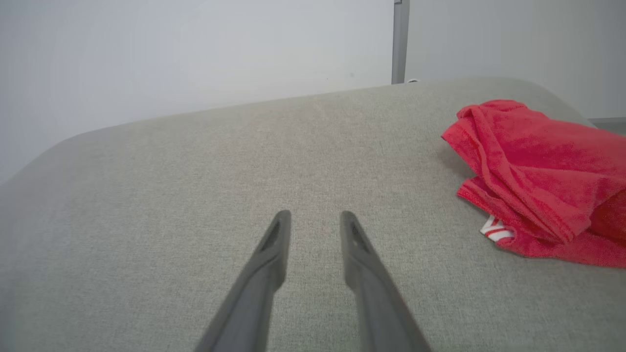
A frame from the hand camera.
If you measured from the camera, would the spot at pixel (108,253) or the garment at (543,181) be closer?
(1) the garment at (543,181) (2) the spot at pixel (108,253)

1

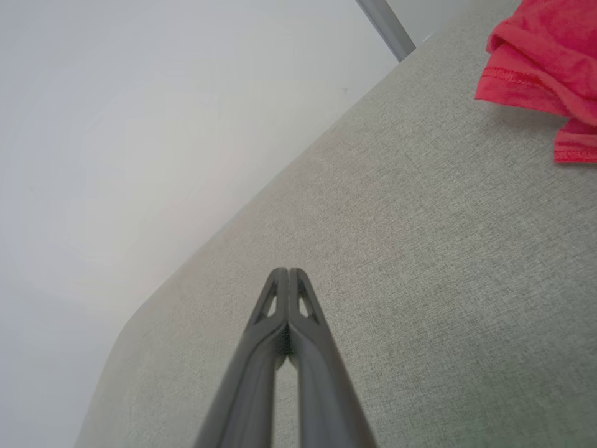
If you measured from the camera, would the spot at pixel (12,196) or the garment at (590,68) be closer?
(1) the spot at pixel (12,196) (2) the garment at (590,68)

2

